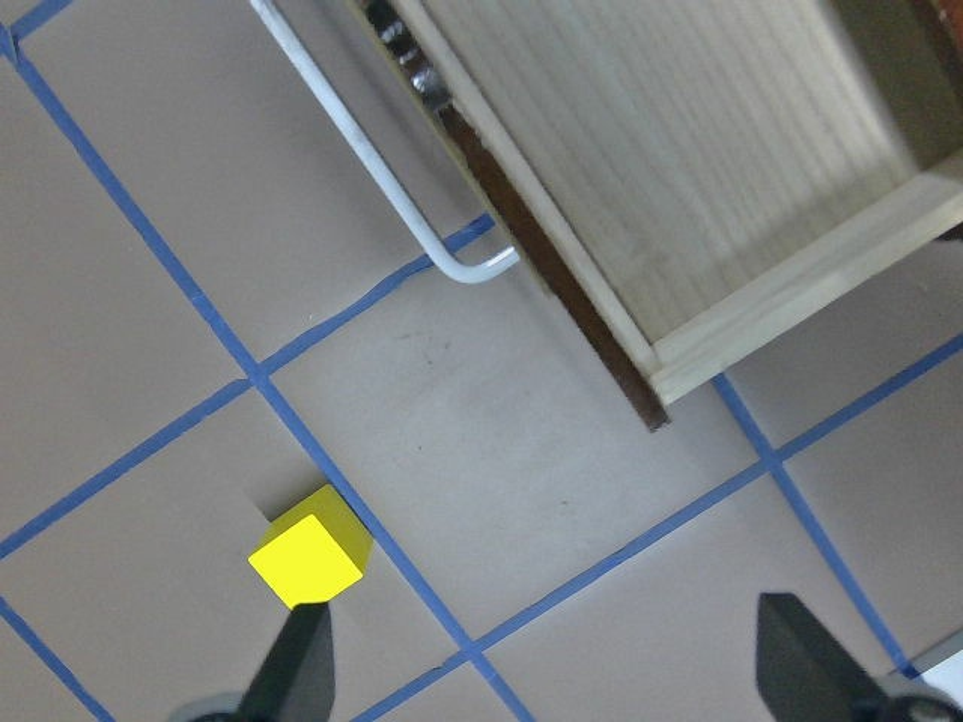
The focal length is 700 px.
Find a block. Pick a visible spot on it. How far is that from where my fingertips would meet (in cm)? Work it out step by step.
Where the fingertips would meet: at (539, 613), depth ~ 16.0 cm
Block: at (312, 552), depth ~ 41.2 cm
Ahead = object depth - fingertip depth = 41.2 - 16.0 = 25.2 cm
Right of the fingertips ~ -11.5 cm
Down from the fingertips ~ 5.4 cm
Straight-line distance = sqrt(ahead**2 + right**2 + down**2) = sqrt(25.2**2 + (-11.5)**2 + 5.4**2) = 28.2 cm
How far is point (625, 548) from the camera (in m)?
0.472
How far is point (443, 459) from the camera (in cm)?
45.8
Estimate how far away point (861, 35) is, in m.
0.295
